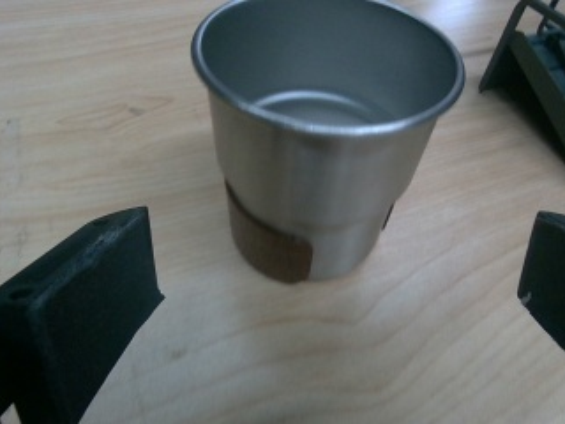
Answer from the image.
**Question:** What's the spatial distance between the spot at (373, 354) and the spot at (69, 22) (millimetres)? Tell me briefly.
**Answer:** approx 294 mm

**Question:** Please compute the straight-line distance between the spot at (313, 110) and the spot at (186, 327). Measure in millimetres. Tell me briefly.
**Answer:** Around 96 mm.

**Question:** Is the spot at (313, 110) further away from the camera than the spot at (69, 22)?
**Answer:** no

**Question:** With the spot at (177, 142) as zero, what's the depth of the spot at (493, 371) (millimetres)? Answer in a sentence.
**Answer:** Depth difference is -65 mm.

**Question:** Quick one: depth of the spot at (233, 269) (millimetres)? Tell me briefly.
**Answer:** Approximately 160 mm.

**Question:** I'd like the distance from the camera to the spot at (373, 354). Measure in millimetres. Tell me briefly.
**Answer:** About 141 mm from the camera.

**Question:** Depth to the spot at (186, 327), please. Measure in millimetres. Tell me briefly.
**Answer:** Somewhere near 145 mm.

